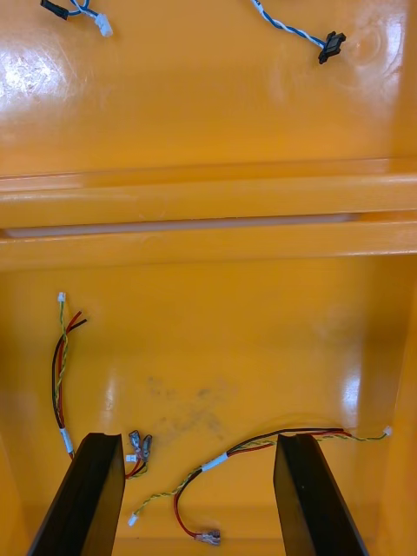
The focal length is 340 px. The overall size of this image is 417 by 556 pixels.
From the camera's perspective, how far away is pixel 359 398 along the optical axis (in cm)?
24.1

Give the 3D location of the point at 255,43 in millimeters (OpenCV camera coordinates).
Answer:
(28, -119, 172)

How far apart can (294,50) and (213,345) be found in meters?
0.175

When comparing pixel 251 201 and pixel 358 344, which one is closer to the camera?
pixel 251 201

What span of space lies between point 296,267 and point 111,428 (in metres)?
0.179

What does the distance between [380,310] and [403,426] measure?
0.089 meters

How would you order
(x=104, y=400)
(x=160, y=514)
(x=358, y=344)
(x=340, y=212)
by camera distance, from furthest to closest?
1. (x=160, y=514)
2. (x=104, y=400)
3. (x=358, y=344)
4. (x=340, y=212)

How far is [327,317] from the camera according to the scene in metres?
0.221

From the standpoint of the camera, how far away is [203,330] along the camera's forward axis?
0.226 meters

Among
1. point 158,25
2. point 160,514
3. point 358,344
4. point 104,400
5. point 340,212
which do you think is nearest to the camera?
point 340,212

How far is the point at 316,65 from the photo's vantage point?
0.175 meters

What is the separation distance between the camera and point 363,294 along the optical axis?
21.5 cm

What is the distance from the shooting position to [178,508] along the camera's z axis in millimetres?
282

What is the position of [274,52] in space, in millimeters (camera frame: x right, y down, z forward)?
(37, -115, 173)

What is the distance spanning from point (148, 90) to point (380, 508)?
34.7 centimetres

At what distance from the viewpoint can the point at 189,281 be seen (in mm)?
215

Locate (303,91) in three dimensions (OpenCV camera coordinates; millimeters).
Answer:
(54, -98, 179)

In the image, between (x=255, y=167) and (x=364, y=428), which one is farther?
(x=364, y=428)

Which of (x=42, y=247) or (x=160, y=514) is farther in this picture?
(x=160, y=514)

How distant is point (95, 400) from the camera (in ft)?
0.813

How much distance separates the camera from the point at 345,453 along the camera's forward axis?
25.8cm

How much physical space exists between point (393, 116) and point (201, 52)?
4.21 inches

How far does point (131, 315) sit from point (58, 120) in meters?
0.122
